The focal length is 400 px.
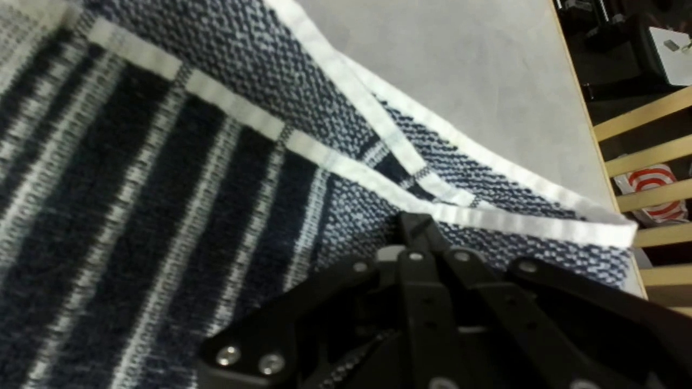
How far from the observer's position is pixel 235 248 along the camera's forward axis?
0.471 feet

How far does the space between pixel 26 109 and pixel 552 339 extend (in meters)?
0.157

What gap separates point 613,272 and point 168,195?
15.8cm

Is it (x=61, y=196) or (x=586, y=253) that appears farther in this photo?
(x=586, y=253)

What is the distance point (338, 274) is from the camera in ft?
0.382

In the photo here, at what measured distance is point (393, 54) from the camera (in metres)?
0.236

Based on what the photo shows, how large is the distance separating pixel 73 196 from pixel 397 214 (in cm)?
11.6

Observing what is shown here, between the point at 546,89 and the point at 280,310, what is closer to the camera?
the point at 280,310

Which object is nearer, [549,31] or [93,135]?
[93,135]

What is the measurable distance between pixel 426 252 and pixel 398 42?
0.157 m

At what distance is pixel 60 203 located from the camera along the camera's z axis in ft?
0.395

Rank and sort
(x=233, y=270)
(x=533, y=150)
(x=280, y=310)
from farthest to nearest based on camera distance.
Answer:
(x=533, y=150)
(x=233, y=270)
(x=280, y=310)

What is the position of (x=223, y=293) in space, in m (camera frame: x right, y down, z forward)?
(-0.043, 0.034, 0.138)

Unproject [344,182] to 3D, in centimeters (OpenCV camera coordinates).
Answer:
(-0.1, -0.6, 16.6)

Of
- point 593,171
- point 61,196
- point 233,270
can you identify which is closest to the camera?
point 61,196

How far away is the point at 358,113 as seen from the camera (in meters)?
0.161

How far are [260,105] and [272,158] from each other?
0.072ft

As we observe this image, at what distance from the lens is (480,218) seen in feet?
0.544

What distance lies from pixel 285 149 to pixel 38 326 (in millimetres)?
96

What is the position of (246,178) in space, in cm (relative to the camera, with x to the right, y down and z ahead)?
(-3.8, -0.7, 15.2)

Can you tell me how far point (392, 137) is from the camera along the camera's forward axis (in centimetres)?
16.5

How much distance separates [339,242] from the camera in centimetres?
16.0

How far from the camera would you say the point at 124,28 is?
140 mm
